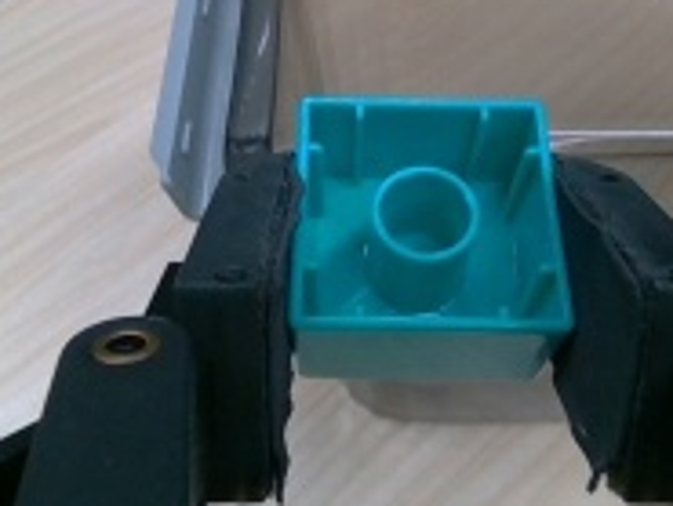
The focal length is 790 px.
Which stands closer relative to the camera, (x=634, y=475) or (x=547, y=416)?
(x=634, y=475)

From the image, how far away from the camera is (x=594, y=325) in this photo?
0.277ft

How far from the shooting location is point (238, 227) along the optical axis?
86 mm

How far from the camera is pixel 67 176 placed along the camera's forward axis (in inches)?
13.35

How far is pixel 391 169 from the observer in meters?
0.116

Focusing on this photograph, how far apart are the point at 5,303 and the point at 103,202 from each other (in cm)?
5.6

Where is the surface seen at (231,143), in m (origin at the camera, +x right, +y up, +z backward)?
(-0.023, 0.024, -0.174)

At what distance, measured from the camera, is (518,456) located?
26.4 cm

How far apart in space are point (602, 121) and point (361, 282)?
0.873ft

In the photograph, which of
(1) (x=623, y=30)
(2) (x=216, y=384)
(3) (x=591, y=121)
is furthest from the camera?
(3) (x=591, y=121)

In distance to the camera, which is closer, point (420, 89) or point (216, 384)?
point (216, 384)

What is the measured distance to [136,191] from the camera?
1.093 ft

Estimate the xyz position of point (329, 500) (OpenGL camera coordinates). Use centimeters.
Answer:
(-0.2, -7.8, -26.0)

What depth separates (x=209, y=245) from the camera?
0.083 meters

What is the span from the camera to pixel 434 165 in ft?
0.377

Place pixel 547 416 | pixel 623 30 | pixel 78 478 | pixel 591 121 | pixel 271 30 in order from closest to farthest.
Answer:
pixel 78 478, pixel 271 30, pixel 547 416, pixel 623 30, pixel 591 121

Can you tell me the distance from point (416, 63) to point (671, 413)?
244 mm

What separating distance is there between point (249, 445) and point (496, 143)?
55 mm

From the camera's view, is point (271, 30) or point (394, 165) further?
point (271, 30)

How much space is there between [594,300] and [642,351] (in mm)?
11

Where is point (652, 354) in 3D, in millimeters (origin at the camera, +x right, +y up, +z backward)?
(30, -9, -74)

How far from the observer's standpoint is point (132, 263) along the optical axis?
1.025 feet

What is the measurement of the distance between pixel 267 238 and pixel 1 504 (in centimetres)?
3.4
